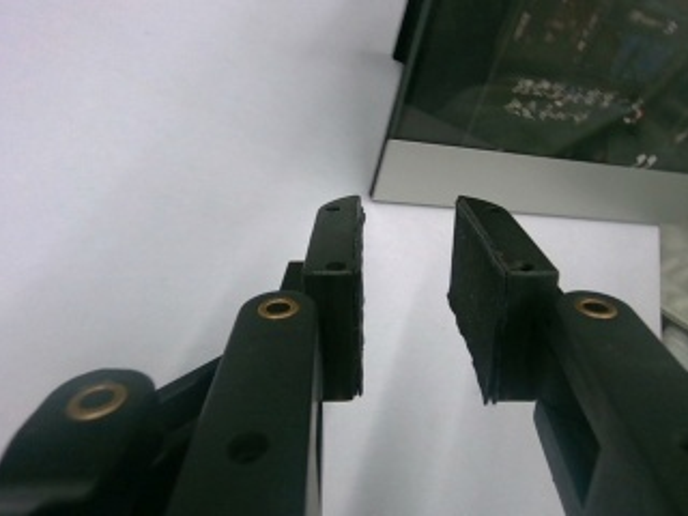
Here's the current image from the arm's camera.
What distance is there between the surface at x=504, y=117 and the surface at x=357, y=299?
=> 11.5 centimetres
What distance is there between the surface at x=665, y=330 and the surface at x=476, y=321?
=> 19.3 centimetres
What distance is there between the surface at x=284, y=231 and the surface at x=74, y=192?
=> 7.3 centimetres
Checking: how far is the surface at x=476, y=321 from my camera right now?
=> 9.6 centimetres
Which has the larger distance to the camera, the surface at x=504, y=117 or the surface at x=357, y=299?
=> The surface at x=504, y=117
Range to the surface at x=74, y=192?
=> 16.8 centimetres
